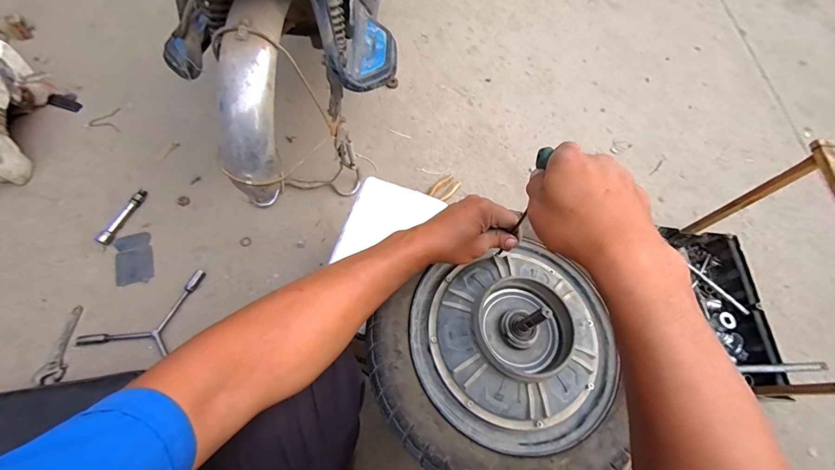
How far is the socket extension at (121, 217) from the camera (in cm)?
78.4
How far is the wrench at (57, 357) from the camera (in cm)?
66.3
